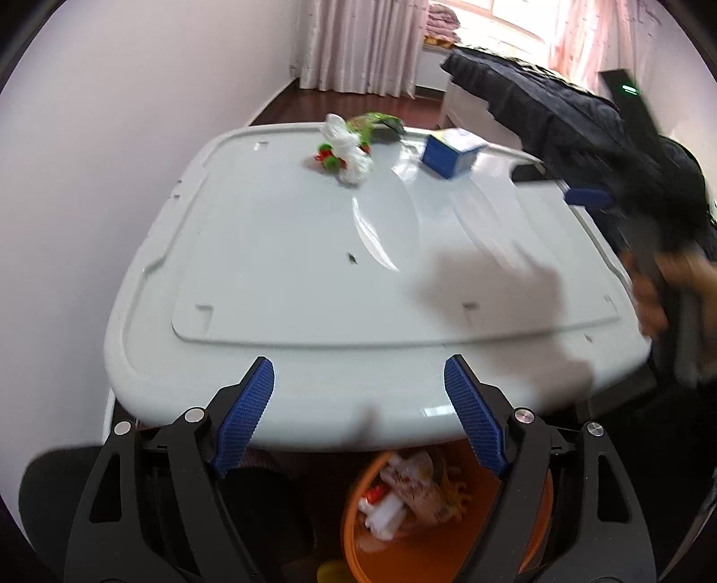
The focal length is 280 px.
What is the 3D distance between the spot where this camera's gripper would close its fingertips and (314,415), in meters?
0.061

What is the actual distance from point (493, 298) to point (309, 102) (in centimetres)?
171.6

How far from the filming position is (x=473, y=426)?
0.082 metres

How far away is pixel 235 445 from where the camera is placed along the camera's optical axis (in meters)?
0.072

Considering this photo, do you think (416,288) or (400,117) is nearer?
(416,288)

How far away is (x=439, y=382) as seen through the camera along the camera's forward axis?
0.605ft

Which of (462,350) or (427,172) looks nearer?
(462,350)

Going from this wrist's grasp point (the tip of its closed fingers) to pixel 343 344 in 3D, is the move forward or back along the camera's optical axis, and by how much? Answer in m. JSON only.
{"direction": "forward", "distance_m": 0.064}

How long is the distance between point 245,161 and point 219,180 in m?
0.052

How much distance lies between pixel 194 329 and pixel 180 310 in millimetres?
26

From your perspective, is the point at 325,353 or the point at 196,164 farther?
the point at 196,164

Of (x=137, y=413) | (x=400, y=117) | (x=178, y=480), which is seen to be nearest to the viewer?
(x=178, y=480)

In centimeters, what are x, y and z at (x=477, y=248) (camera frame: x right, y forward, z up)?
(12.2, 26.7, 4.5)

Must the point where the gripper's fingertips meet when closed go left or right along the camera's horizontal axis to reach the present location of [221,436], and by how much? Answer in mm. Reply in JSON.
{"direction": "left", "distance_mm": 41}

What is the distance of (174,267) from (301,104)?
1619 millimetres

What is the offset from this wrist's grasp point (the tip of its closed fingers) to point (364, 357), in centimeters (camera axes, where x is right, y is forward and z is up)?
(0.3, 6.1, -1.1)

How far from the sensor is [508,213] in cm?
31.4

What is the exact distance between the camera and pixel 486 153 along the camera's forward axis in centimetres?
41.3

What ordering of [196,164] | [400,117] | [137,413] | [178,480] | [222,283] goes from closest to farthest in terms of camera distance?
[178,480]
[137,413]
[222,283]
[196,164]
[400,117]

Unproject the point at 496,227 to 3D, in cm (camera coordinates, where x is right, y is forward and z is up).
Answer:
(16.1, 29.3, 7.6)

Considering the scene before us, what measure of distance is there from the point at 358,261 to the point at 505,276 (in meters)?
0.148

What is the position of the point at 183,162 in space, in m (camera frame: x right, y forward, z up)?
(-0.492, 0.587, 0.360)

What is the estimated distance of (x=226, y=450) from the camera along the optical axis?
0.065 m

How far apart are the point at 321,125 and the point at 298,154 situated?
9.7 centimetres

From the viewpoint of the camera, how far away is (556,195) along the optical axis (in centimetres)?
37.4

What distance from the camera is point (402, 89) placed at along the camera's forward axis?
155.9 cm

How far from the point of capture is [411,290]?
0.228m
